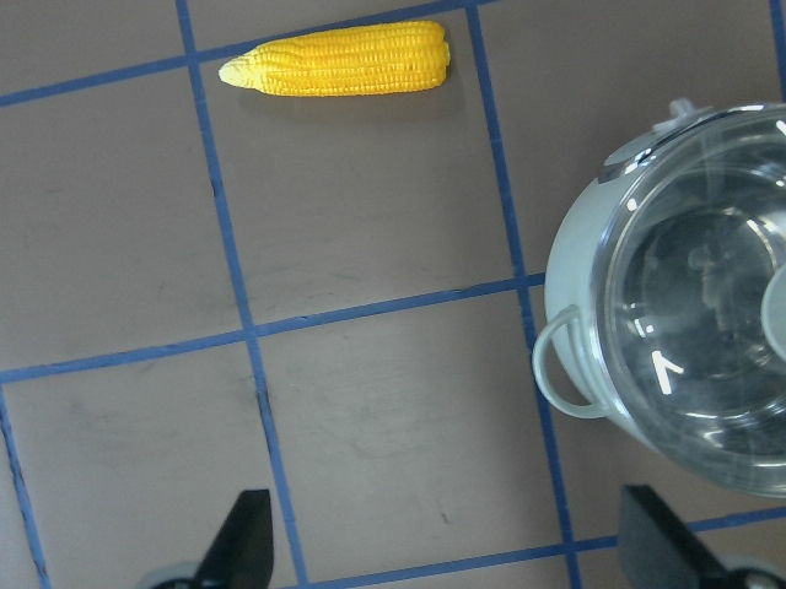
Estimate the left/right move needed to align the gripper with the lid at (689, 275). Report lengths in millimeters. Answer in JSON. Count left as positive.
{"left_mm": -214}
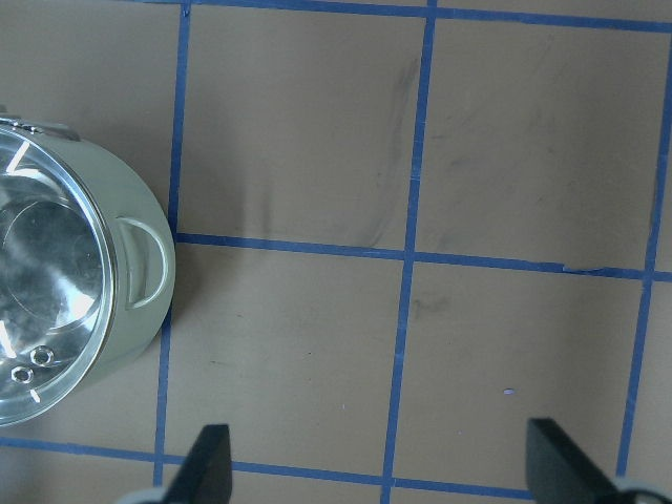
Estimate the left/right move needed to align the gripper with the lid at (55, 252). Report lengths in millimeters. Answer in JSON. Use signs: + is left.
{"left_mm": 287}
